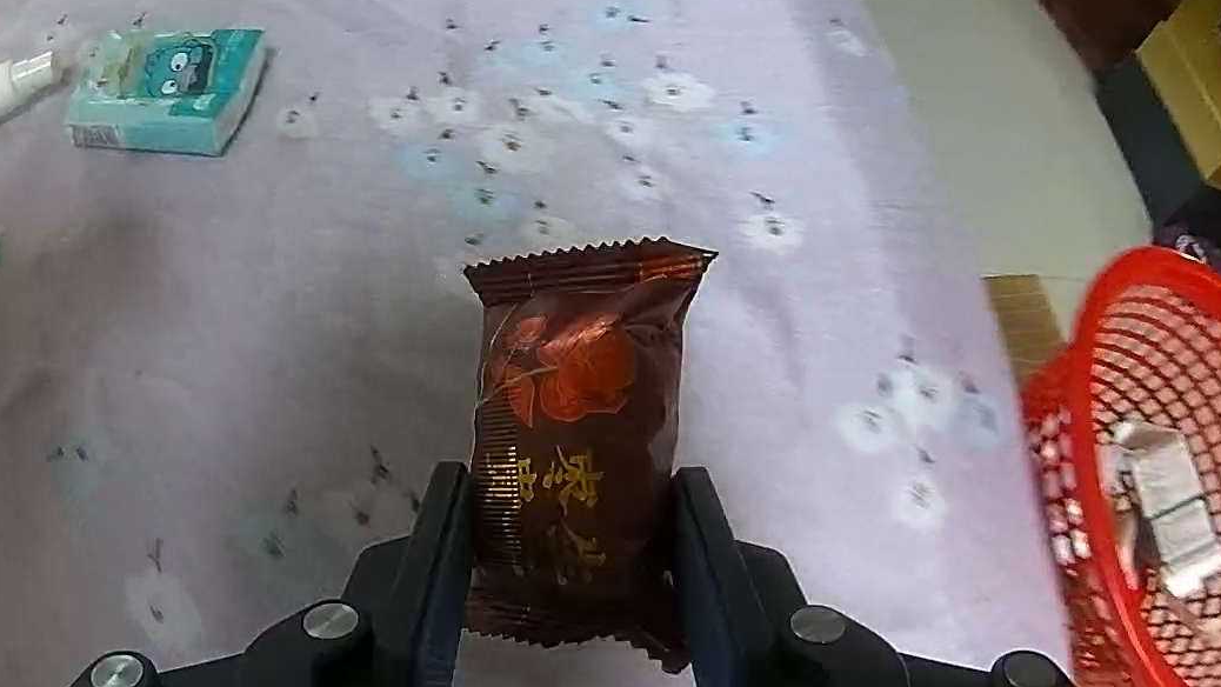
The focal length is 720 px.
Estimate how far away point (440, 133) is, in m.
0.256
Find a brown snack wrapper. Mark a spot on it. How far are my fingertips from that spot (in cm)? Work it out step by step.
Where the fingertips would meet: at (570, 496), depth ≈ 12.9 cm
Brown snack wrapper: at (578, 426), depth ≈ 10.9 cm
Ahead = object depth − fingertip depth = 10.9 − 12.9 = -2.0 cm
Right of the fingertips ≈ 0.1 cm
Down from the fingertips ≈ -1.7 cm
Distance = √(ahead² + right² + down²) = √((-2.0)² + 0.1² + (-1.7)²) = 2.6 cm
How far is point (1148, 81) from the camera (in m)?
1.385
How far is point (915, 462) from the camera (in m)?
0.202
